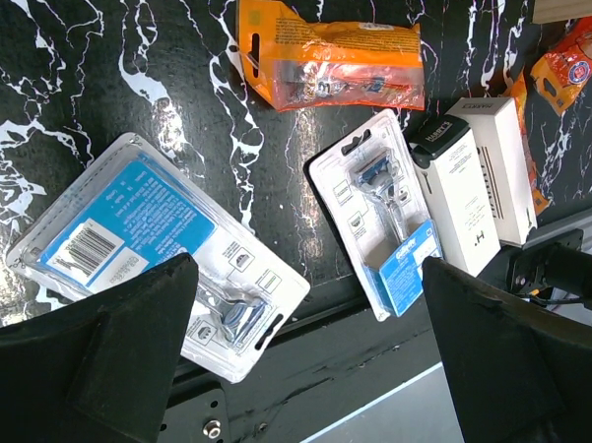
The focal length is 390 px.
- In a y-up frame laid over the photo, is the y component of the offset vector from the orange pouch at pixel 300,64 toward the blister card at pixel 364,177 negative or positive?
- negative
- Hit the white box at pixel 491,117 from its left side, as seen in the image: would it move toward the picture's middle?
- no
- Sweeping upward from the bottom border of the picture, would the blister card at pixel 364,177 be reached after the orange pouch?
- no
